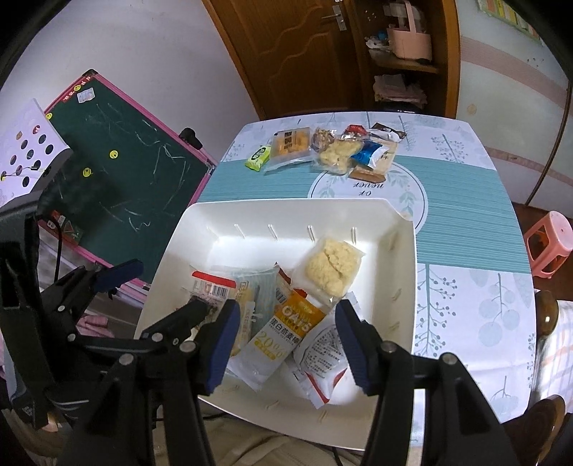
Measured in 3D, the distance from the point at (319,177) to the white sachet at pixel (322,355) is 0.298 metres.
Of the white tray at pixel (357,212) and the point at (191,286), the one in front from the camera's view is the white tray at pixel (357,212).
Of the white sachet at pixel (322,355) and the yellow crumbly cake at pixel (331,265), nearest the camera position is the white sachet.
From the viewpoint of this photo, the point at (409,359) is 0.064 metres away.
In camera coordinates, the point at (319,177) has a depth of 0.378 metres.
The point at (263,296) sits 0.257 metres from the camera.
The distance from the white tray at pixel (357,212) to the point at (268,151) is 0.283 metres.
